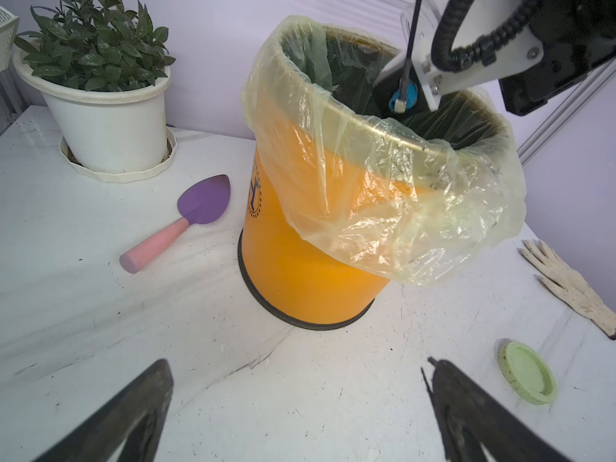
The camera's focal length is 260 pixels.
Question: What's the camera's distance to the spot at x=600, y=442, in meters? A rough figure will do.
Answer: About 0.37 meters.

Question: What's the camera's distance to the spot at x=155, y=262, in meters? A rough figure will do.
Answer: About 0.34 meters.

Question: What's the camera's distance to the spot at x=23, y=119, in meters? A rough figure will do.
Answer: About 0.43 meters.

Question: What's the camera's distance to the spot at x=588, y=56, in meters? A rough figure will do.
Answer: About 0.16 meters.

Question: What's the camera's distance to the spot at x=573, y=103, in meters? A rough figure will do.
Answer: About 0.64 meters.

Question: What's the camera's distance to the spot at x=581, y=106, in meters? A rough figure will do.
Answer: About 0.63 meters.

